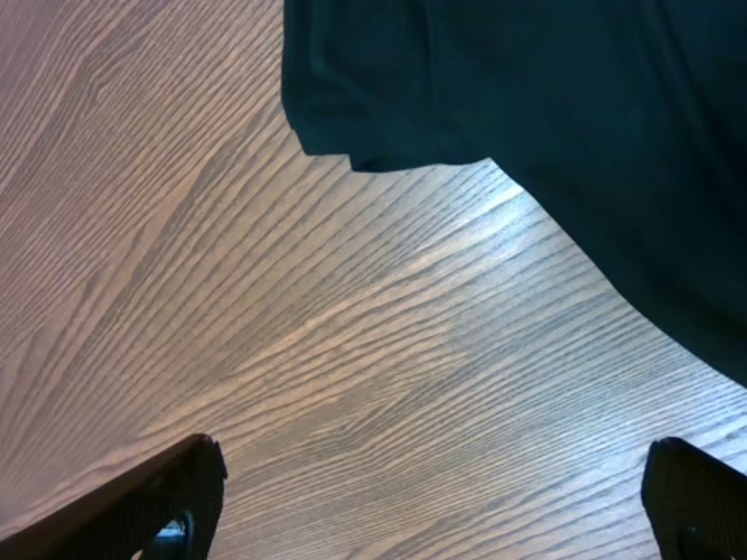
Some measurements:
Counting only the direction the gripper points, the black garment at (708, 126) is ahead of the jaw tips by sixteen centimetres.
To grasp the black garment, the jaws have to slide right.
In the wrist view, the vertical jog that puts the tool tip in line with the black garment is four centimetres up.
